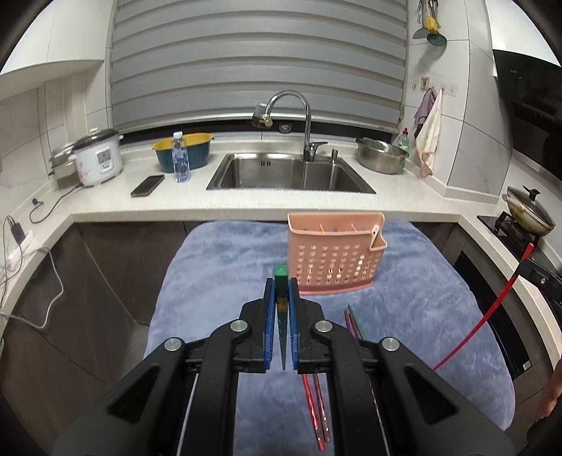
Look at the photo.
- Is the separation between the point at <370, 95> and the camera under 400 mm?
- no
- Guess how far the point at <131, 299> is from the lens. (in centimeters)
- 81 cm
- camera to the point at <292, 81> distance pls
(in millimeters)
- 894 mm
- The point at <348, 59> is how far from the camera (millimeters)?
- 824 mm
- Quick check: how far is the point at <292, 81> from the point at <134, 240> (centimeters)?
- 99 cm
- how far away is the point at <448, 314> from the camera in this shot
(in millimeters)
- 328 mm
